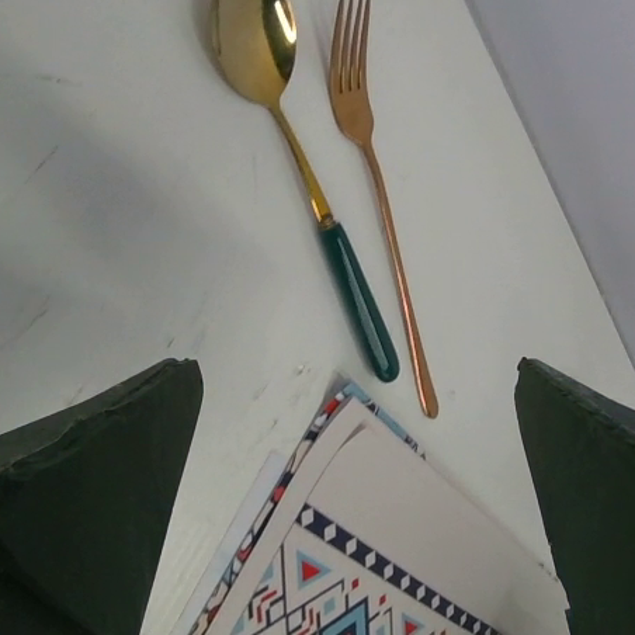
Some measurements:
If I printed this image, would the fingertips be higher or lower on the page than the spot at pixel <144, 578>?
higher

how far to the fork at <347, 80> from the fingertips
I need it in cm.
15.3 cm

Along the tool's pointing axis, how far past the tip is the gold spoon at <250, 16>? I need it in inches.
5.0 in

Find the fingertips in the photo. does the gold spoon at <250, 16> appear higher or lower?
higher

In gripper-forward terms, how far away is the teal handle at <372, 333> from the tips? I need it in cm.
7.3 cm

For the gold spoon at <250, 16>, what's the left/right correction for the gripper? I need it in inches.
left 1.5 in

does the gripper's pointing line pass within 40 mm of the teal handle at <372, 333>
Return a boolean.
false

